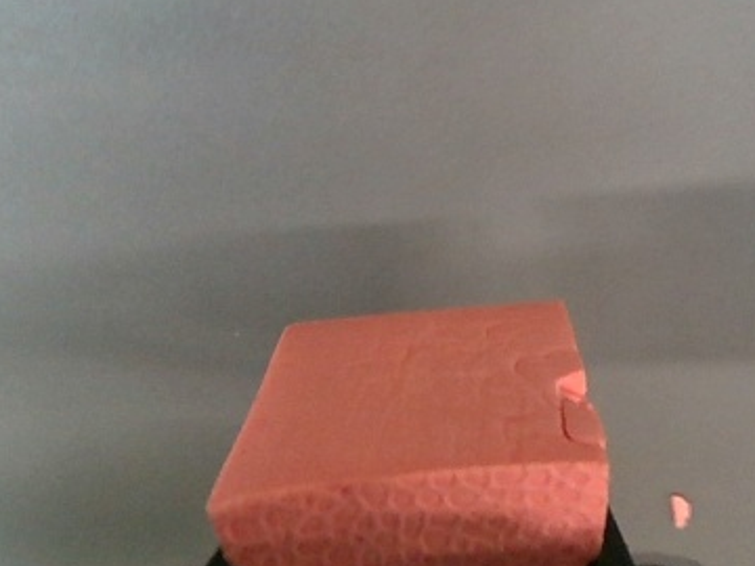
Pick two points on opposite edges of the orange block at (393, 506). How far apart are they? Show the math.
Real size ≈ 5.9 cm
Edges: (208, 508), (607, 505)
Apparent size = √((607 − 208)² + (508 − 505)²) = 399 px
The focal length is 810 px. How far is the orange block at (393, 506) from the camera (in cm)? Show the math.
Distance = focal length × real size / apparent size = 810 × 5.9 / 399 = 12.0 cm
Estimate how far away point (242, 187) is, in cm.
27.5
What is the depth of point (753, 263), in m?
0.259
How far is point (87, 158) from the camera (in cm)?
27.9
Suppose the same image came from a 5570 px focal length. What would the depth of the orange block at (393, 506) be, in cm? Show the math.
Distance = focal length × real size / apparent size = 5570 × 5.9 / 399 = 82.4 cm
